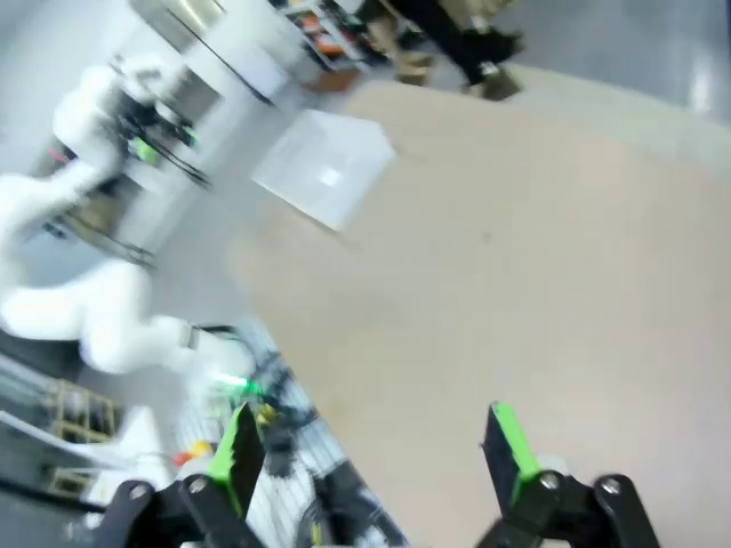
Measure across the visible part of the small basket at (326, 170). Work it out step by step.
Real size: about 23.0 cm
Edge pixels: (294, 206), (356, 118)
Size in pixels = sqrt((356 - 294)^2 + (206 - 118)^2) = 108 px
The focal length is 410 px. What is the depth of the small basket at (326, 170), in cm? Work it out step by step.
Depth = focal length * real size / size in pixels = 410 * 23.0 / 108 = 87.3 cm
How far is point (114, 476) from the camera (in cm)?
104.3
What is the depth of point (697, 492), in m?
0.27
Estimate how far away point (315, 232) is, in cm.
81.3
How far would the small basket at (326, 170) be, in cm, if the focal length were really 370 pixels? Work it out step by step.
Depth = focal length * real size / size in pixels = 370 * 23.0 / 108 = 78.8 cm
